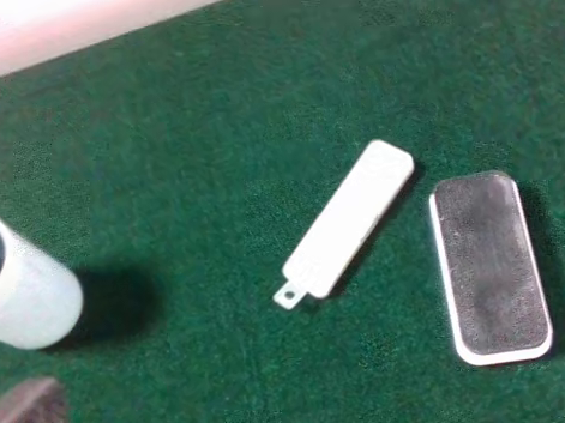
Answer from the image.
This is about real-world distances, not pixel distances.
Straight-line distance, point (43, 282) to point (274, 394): 174mm.
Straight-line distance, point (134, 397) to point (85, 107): 258mm.
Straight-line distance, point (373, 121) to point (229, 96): 124mm.
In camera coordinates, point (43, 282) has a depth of 506mm.
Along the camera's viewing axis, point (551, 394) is 449mm out.
